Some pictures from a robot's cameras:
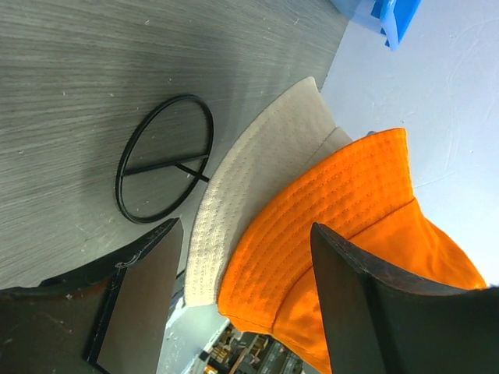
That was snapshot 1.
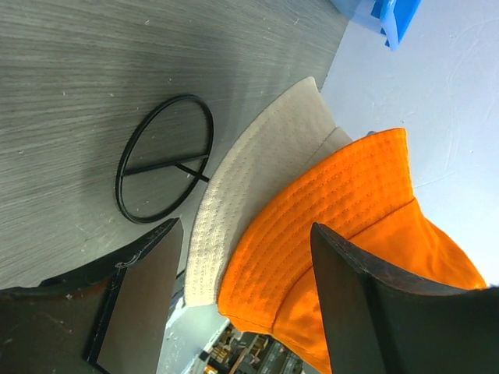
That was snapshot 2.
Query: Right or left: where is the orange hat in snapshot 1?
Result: right
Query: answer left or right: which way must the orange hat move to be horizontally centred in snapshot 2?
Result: left
